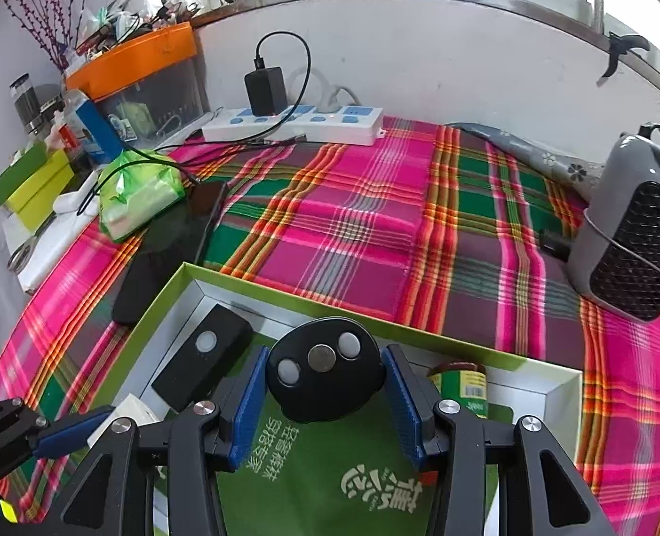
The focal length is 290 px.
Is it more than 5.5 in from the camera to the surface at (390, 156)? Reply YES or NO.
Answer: YES
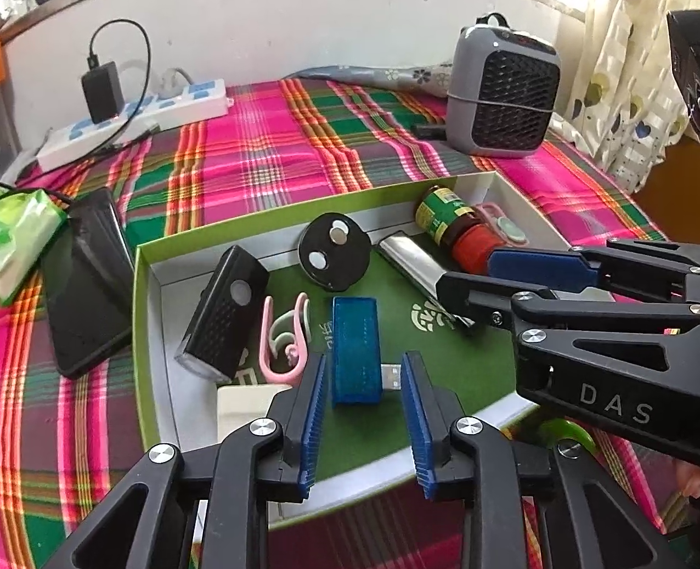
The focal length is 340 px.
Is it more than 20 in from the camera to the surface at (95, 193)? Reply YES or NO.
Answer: NO
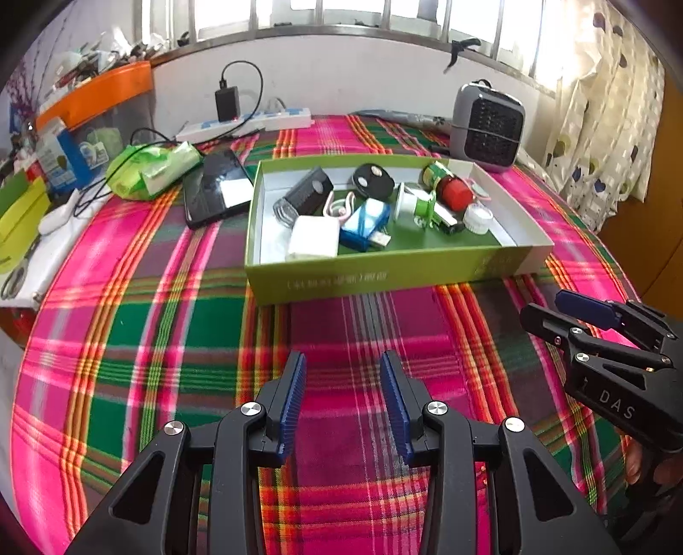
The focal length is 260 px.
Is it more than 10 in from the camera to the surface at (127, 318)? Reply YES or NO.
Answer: NO
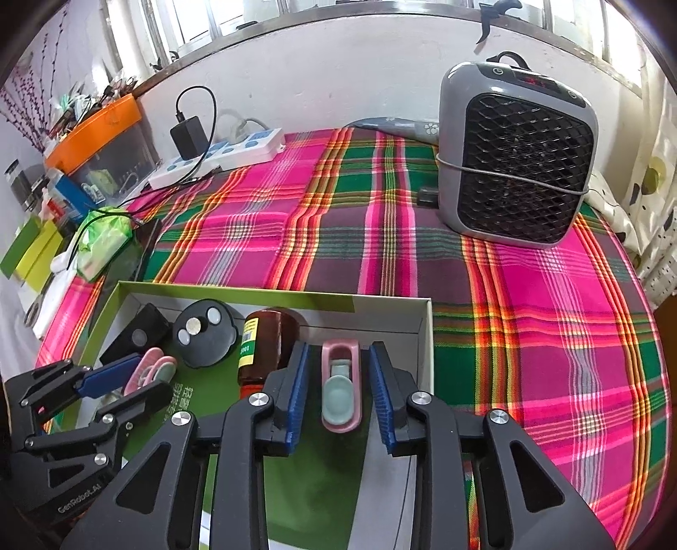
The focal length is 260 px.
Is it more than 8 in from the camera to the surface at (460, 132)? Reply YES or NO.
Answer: NO
